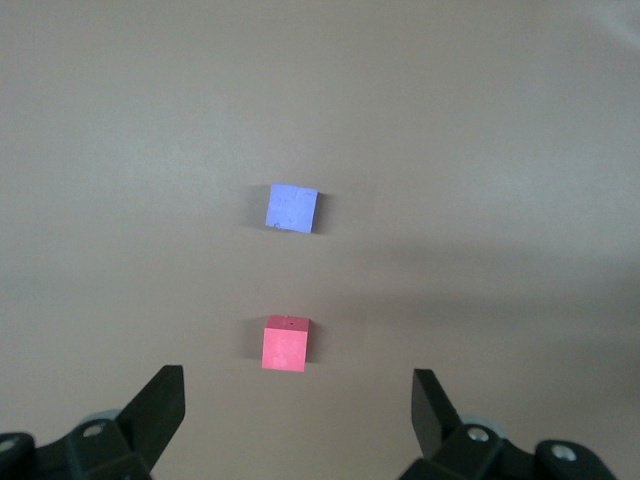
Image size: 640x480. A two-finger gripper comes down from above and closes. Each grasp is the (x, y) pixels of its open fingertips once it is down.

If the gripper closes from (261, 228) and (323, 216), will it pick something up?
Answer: Yes

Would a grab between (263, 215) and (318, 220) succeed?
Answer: Yes

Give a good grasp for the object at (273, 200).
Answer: [[264, 202], [321, 212]]

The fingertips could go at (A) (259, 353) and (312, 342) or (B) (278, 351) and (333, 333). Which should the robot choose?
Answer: A

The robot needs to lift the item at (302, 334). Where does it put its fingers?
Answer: [[259, 339], [313, 344]]

